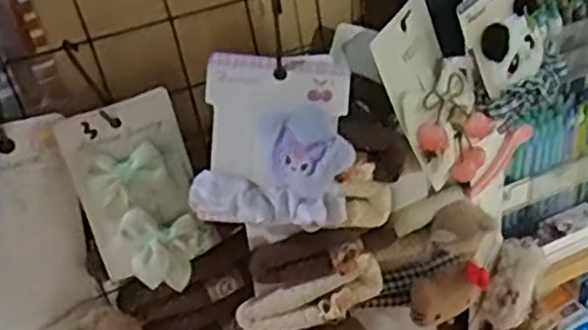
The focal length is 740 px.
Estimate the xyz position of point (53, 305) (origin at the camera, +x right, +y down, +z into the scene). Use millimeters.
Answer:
(-137, 83, 458)

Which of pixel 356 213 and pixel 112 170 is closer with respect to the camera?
pixel 112 170

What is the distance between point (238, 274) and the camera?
51.2cm

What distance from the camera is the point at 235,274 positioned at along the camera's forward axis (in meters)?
0.512

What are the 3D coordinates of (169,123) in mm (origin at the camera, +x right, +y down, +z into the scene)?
(-70, -24, 446)

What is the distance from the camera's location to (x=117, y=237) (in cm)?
45.0

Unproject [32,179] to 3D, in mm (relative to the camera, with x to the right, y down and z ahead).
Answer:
(-139, 9, 431)

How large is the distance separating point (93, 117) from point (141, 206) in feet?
0.187

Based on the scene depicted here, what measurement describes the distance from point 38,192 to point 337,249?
18.3cm

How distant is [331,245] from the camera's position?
49.9cm

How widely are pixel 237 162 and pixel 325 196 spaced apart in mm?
55

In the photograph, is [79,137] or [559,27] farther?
[559,27]

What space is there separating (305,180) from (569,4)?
397mm

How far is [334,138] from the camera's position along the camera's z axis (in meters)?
0.422

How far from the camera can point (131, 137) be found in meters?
0.438

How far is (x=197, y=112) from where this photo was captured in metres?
0.460

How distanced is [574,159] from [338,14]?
0.357 meters

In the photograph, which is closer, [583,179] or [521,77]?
[521,77]

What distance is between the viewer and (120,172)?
0.433 meters

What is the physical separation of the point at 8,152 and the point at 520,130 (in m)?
0.372

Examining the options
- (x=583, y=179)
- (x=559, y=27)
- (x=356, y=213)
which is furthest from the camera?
(x=583, y=179)

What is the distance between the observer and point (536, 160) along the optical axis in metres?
0.696

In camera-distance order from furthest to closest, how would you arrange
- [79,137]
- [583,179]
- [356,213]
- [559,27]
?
1. [583,179]
2. [559,27]
3. [356,213]
4. [79,137]
